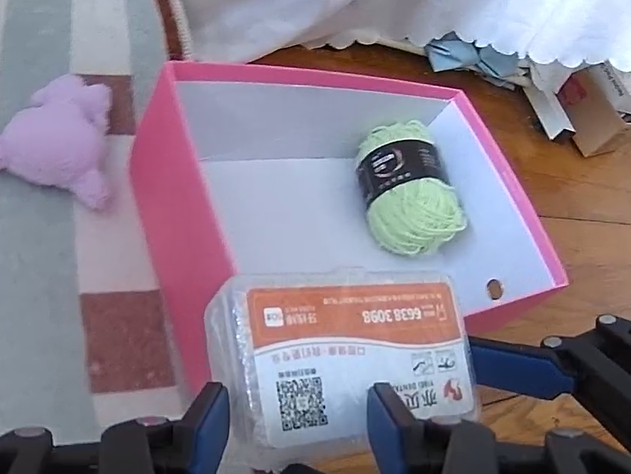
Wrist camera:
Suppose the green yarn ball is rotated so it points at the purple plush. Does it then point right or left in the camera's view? Left.
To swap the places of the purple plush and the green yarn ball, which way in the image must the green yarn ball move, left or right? Left.
